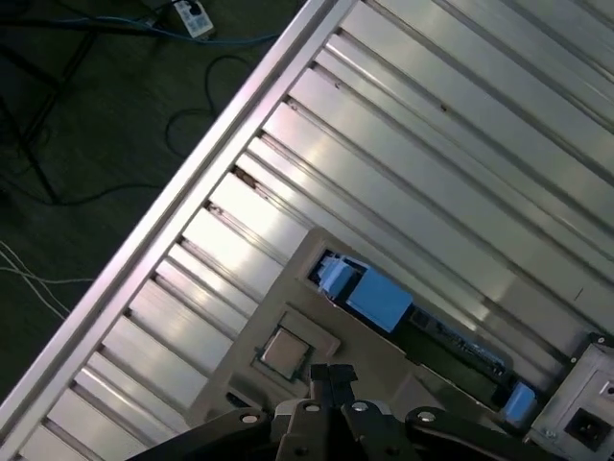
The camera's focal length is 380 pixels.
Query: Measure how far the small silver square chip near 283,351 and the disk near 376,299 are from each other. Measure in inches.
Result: 6.4 inches or so.
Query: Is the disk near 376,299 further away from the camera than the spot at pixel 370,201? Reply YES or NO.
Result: NO
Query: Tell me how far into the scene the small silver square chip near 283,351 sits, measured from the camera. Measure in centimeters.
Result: Maybe 32.2 centimeters.
